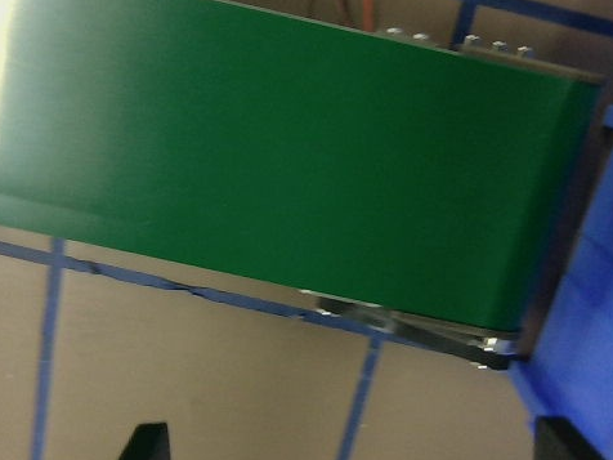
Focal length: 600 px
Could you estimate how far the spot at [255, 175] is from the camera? Approx. 33.4 cm
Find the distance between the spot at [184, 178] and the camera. Approx. 33.6 cm
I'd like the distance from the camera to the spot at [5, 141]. Approx. 33.2 cm
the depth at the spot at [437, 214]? Approx. 33.6 cm
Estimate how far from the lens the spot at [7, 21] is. Approx. 31.2 cm
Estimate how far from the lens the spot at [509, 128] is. Approx. 31.9 cm
